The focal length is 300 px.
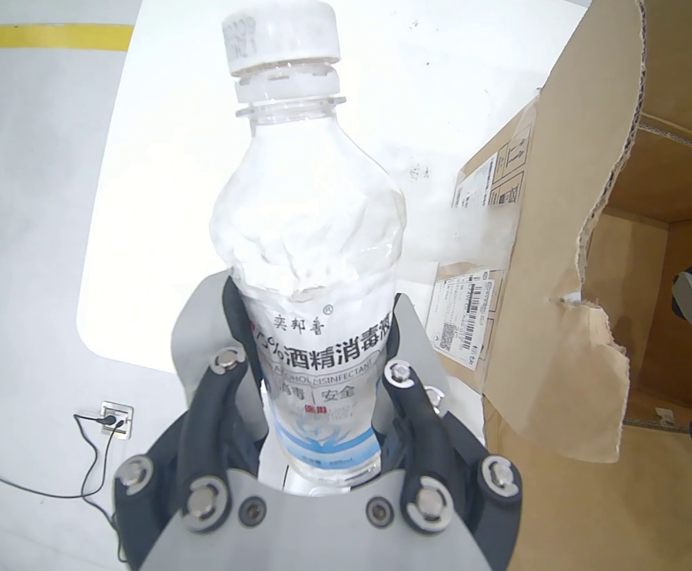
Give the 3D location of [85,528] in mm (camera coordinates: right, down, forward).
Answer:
(-949, 890, 902)

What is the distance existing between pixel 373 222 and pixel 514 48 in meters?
0.469

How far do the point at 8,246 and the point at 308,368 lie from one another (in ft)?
4.719

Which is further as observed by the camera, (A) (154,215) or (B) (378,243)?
(A) (154,215)

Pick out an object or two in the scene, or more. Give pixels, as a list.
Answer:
- clear plastic bottle [304,250]

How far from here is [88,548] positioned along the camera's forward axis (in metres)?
0.900

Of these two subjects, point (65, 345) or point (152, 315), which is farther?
point (65, 345)

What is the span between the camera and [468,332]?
0.262m

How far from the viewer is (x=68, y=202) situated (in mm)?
925

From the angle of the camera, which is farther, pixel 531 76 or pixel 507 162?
pixel 531 76

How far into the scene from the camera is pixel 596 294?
395 mm

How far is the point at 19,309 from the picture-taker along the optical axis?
0.905 meters

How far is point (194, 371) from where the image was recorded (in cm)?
9.1

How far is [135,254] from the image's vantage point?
0.367m

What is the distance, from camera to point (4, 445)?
2.907ft

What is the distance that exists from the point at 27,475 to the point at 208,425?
1554 millimetres

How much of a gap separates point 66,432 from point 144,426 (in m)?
0.299

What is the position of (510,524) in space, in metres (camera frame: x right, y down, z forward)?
(0.036, 0.052, 0.063)
